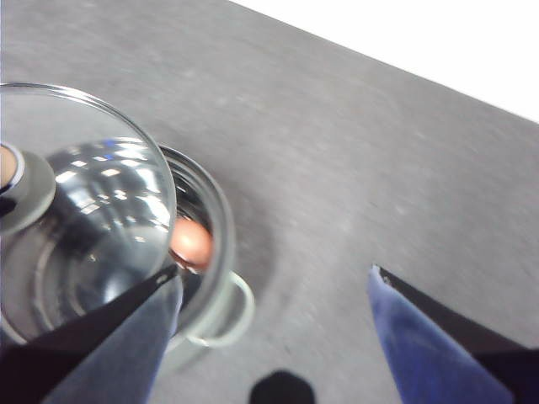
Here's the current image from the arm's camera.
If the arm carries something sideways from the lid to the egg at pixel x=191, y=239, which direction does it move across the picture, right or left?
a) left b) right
b)
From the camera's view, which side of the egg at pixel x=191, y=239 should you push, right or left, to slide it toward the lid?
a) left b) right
b)
